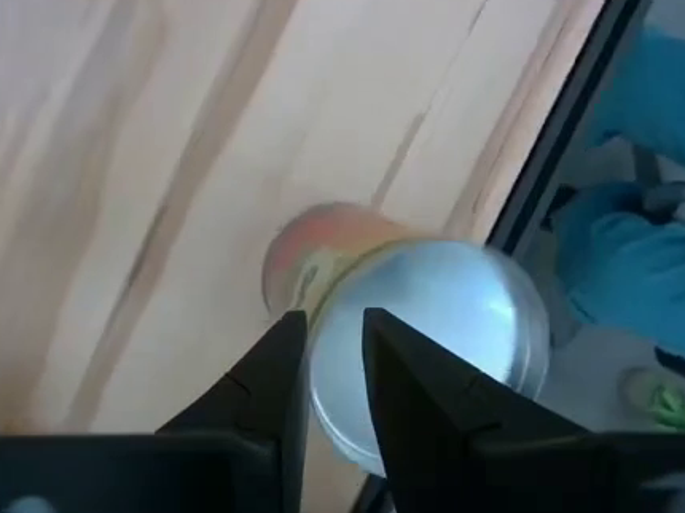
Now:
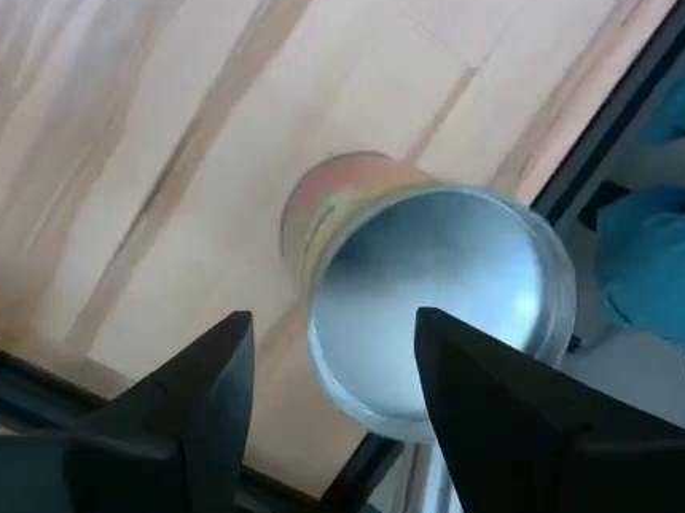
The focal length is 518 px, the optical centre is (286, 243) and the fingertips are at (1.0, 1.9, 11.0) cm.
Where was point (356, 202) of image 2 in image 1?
[338, 263]
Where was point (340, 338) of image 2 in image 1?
[339, 397]
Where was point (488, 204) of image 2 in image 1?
[456, 254]
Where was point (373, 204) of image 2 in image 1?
[354, 265]
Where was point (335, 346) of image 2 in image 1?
[336, 405]
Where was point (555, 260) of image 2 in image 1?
[524, 297]
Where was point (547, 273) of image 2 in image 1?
[519, 311]
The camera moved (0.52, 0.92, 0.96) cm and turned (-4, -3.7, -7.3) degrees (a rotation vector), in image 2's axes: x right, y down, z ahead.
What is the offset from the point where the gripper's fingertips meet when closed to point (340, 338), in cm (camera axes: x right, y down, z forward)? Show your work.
Same point in image 1: (339, 397)
Lens distortion: small
Without the rotation = (339, 397) rotated by (4, 3.7, 7.3) degrees = (354, 367)
Shift in y = 367 - 338 = 29 px
Pixels from centre = 367 - 243 = 124 px
Depth = (focal length · move down - pixels from centre · move ahead) / shift = (518 · 0.92 - 124 · 0.96) / 29 = (476.56 - 119.04) / 29 = 357.52 / 29 = 12.3 cm
Right of the camera = (x - centre x) · depth / focal length = (340 - 286) · 12.3 / 518 = 1.3 cm
Down from the camera = (y - centre y) · depth / focal length = (338 - 243) · 12.3 / 518 = 2.3 cm
Offset = (right, down, depth) - fingertips = (1.3, 2.3, 12.3) - (1.0, 1.9, 11.0) = (0.3, 0.4, 1.3) cm
If I closed now, would that point be between the fingertips? maybe
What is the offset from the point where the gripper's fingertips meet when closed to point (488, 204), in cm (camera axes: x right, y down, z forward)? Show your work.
Same point in image 1: (456, 254)
Lens distortion: small
Without the rotation = (456, 254) rotated by (4, 3.7, 7.3) degrees = (493, 242)
Shift in y = 242 - 204 = 38 px
Pixels from centre = 242 - 243 = -1 px
Depth = (focal length · move down - pixels from centre · move ahead) / shift = (518 · 0.92 - (-1) · 0.96) / 38 = (476.56 - (-0.96)) / 38 = 477.52 / 38 = 12.6 cm
Right of the camera = (x - centre x) · depth / focal length = (488 - 286) · 12.6 / 518 = 4.9 cm
Down from the camera = (y - centre y) · depth / focal length = (204 - 243) · 12.6 / 518 = -0.9 cm
Offset = (right, down, depth) - fingertips = (4.9, -0.9, 12.6) - (1.0, 1.9, 11.0) = (3.9, -2.8, 1.6) cm
If I closed now, would that point be between the fingertips? no
